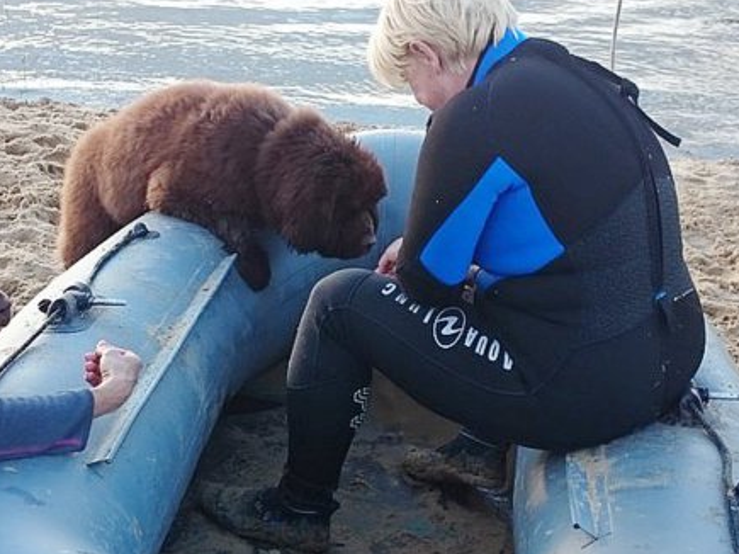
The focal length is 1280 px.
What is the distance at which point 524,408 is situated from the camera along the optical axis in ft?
10.7

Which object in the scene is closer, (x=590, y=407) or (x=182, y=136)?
(x=590, y=407)

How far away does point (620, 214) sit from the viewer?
3.15 m

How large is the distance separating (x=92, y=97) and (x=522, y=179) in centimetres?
688

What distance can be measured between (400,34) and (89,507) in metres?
1.47

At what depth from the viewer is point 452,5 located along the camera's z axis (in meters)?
3.34

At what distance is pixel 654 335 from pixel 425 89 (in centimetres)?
89

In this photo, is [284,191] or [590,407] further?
[284,191]

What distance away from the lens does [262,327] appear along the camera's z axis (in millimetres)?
4398

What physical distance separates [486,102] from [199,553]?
5.12 feet

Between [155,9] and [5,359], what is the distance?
914 cm

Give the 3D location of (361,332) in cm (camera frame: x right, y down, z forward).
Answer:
(-2, 15, 342)

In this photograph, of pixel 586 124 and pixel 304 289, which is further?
pixel 304 289

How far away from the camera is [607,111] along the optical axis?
10.5 ft

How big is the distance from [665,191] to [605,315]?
0.36m

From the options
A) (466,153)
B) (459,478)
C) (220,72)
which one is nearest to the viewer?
(466,153)

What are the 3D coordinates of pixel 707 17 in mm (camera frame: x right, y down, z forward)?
(3190, -2453, 12200)

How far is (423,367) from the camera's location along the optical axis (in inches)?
132

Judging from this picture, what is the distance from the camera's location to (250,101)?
4.53 m

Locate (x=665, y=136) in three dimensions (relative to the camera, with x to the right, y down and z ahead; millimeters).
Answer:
(790, -377, 3467)

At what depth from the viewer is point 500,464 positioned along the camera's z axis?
4.02 meters

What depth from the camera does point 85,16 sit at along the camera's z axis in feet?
38.4

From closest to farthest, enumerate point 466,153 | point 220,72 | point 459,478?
point 466,153 → point 459,478 → point 220,72
